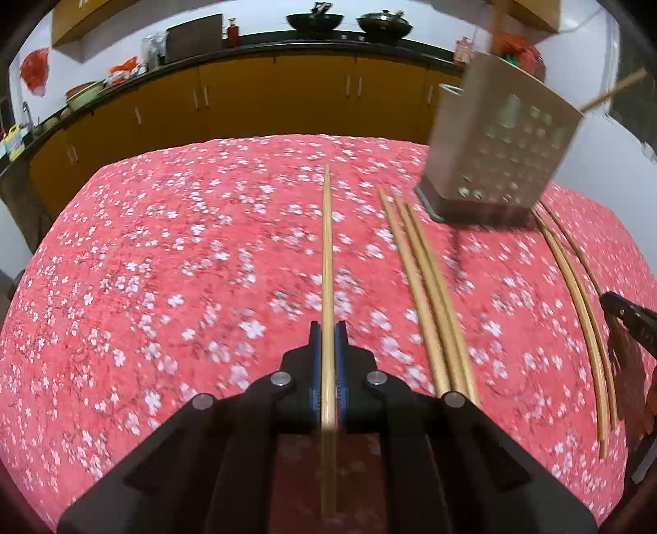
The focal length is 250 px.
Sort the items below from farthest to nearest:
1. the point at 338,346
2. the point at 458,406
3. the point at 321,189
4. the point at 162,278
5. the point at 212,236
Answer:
the point at 321,189
the point at 212,236
the point at 162,278
the point at 338,346
the point at 458,406

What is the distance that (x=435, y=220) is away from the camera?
198 mm

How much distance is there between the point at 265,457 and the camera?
0.04 m

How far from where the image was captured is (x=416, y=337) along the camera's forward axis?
13.2cm

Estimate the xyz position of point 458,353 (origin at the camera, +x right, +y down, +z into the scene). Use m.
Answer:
(0.073, 0.048, 0.121)

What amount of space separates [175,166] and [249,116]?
1.08 m

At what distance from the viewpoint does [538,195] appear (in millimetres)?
179

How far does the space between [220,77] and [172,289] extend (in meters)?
1.25

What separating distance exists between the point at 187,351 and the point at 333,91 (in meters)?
1.28

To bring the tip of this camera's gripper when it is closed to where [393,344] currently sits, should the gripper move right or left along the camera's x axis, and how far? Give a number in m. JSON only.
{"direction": "right", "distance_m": 0.036}

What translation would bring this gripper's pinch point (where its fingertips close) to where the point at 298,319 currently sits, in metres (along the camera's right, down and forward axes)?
(-0.016, -0.007, 0.005)

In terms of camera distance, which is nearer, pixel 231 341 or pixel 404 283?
pixel 231 341

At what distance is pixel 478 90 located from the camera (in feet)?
0.35

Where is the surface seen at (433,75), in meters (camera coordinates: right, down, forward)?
(0.549, -0.993, 0.937)

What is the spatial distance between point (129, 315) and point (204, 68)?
128.9 cm

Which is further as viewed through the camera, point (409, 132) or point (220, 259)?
point (409, 132)

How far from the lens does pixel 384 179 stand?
0.23m

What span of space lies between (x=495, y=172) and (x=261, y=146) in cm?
24.9

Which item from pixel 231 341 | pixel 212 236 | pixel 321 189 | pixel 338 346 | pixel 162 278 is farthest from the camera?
pixel 321 189

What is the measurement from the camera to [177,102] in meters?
0.92

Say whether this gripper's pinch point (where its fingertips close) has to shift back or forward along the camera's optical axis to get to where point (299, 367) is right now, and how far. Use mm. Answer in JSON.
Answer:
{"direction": "back", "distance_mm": 51}

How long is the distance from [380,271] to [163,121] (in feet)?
4.79

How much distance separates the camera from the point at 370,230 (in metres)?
0.18

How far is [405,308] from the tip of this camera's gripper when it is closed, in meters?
0.05

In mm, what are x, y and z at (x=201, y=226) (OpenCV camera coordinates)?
(-100, -32, 180)

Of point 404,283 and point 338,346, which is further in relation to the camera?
point 404,283

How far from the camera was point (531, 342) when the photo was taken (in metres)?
0.13
